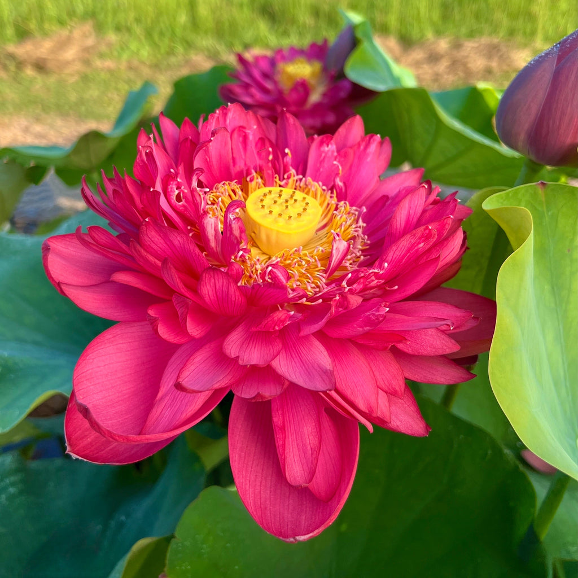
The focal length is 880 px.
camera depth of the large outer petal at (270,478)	32.1 cm
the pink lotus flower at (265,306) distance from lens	32.8 cm
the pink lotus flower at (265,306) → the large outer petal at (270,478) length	6.3 cm
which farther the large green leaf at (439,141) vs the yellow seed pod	the large green leaf
